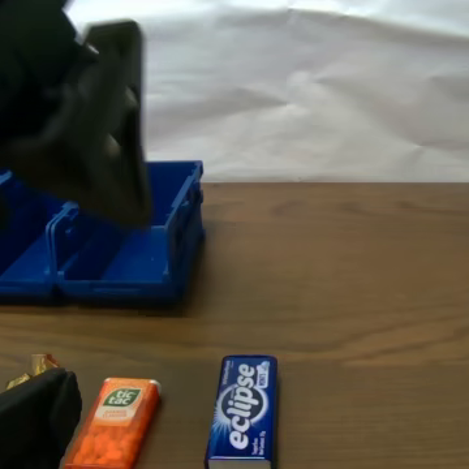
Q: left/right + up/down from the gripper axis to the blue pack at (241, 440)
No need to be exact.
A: 3 centimeters to the left / 14 centimeters down
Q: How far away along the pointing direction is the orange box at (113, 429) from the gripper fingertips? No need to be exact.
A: 10 centimeters
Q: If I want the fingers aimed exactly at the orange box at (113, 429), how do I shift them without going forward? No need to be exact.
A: 11 centimeters to the left / 15 centimeters down
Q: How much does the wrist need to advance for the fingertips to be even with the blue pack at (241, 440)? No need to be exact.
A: 8 centimeters
